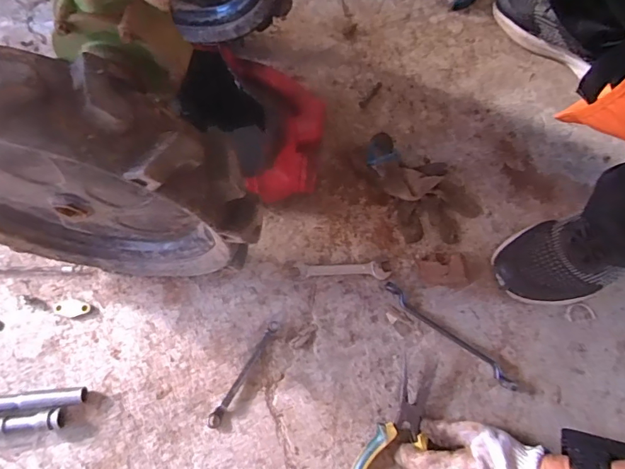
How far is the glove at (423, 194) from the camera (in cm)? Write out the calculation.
Edges: (374, 134), (457, 242)
Physical size parallel to the image plane ≈ 19.1 cm
Apparent size = √((457 − 374)² + (242 − 134)²) = 136 px
Focal length ≈ 440 px
Depth = focal length × physical size / apparent size = 440 × 19.1 / 136 = 61.8 cm
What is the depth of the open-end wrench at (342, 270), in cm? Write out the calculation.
Edges: (297, 268), (390, 271)
Physical size parallel to the image plane ≈ 12.2 cm
Apparent size = √((390 − 297)² + (271 − 268)²) = 93 px
Depth = focal length × physical size / apparent size = 440 × 12.2 / 93 = 57.7 cm
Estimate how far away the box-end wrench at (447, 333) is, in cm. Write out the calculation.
Edges: (384, 284), (517, 388)
Physical size parallel to the image plane ≈ 21.1 cm
Apparent size = √((517 − 384)² + (388 − 284)²) = 169 px
Depth = focal length × physical size / apparent size = 440 × 21.1 / 169 = 54.9 cm
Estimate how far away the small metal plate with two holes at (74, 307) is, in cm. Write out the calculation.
Edges: (53, 308), (91, 308)
Physical size parallel to the image plane ≈ 4.8 cm
Apparent size = 91 − 53 = 38 px
Depth = focal length × physical size / apparent size = 440 × 4.8 / 38 = 55.6 cm
